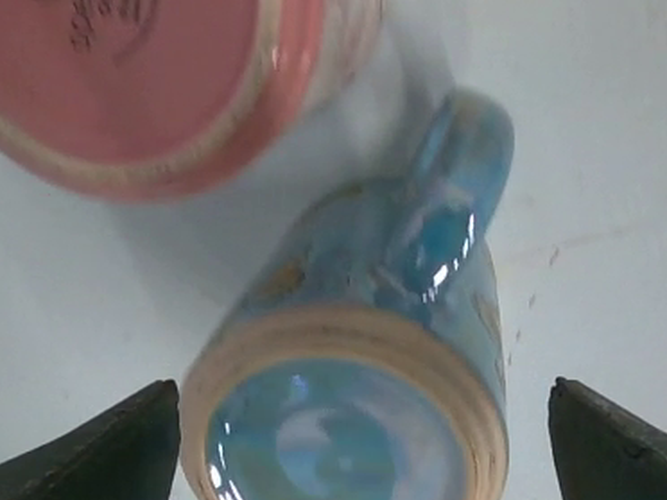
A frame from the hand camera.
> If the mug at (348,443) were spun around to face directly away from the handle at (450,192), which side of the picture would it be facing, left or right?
Left
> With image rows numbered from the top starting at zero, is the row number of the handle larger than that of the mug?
No
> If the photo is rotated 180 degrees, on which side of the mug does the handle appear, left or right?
Left
